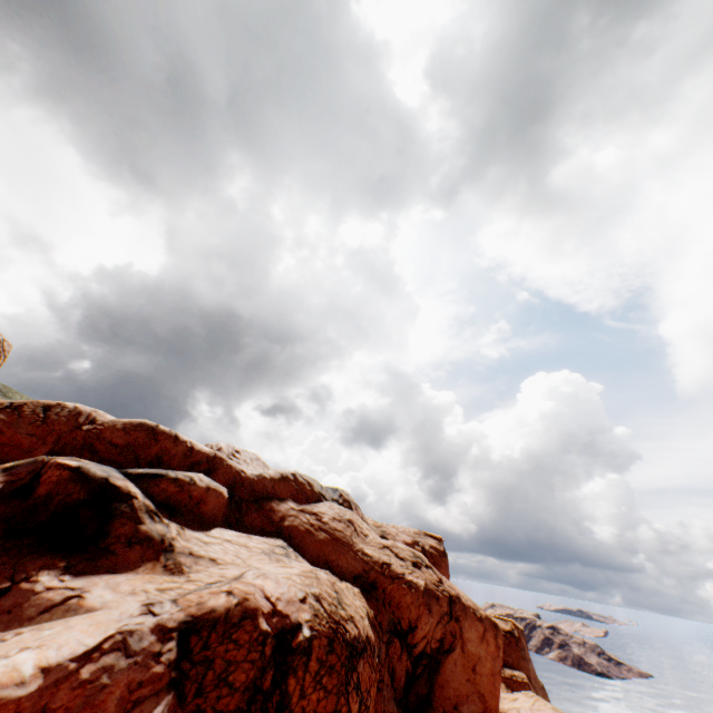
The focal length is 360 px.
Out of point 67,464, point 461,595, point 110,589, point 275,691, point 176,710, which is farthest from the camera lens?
point 461,595

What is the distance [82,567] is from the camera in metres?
16.4

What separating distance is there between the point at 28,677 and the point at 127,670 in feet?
8.51

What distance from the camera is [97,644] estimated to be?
38.8 ft

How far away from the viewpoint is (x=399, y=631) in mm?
24891

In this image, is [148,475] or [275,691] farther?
[148,475]

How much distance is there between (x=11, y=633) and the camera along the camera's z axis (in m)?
12.8

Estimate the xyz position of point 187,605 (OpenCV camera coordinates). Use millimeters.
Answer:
(-6965, 10275, 14711)

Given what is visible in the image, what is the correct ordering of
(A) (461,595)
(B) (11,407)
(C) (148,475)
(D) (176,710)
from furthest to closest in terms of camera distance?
1. (A) (461,595)
2. (B) (11,407)
3. (C) (148,475)
4. (D) (176,710)

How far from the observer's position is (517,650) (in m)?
45.2

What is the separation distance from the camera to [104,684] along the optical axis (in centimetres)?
1091

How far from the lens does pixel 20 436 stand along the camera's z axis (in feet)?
79.2

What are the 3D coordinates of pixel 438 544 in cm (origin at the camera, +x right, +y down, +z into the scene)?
(958, 2197, 4172)

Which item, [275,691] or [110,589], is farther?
[110,589]

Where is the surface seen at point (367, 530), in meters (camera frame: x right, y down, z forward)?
(0.97, 15.91, 32.53)

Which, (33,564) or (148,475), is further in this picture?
(148,475)

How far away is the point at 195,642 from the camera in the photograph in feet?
43.9

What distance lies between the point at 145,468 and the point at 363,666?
1910 centimetres

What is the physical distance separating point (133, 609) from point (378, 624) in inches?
644

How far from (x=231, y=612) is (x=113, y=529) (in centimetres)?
861

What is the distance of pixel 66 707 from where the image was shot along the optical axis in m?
10.2

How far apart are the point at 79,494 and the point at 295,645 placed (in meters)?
13.8

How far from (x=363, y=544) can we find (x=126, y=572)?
60.1ft
